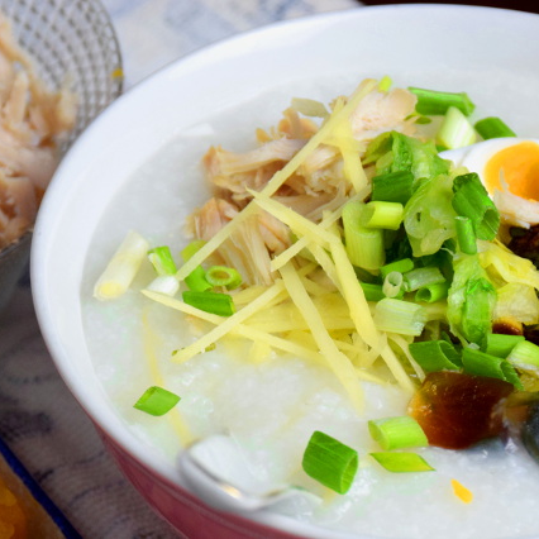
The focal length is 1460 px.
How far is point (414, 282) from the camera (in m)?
0.347
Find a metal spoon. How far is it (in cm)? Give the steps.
Location: (230, 477)
Edges: (179, 454), (319, 501)
Size in the image = √((319 - 179)² + (501 - 454)²) = 148 px
Real size ≈ 3.0 cm
Depth = focal length × real size / size in the image = 1460 × 3.0 / 148 = 29.6 cm
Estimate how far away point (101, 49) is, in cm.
46.5
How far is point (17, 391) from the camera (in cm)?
42.5
